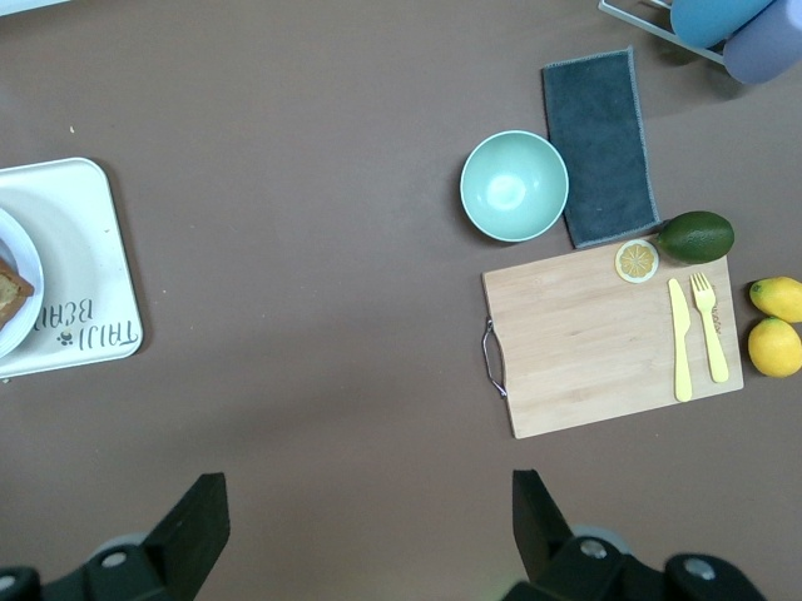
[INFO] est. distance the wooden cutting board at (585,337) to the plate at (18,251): 74.2 cm
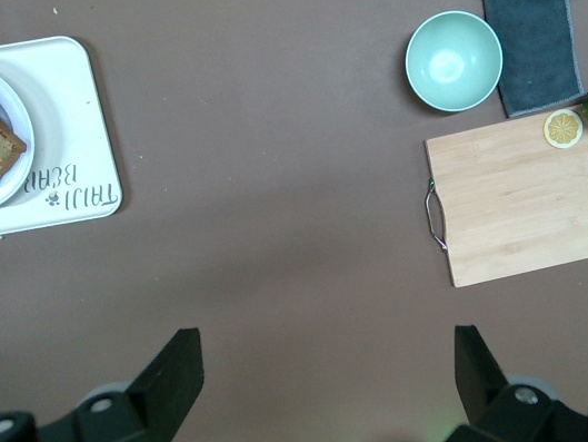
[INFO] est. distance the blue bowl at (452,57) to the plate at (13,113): 63.6 cm
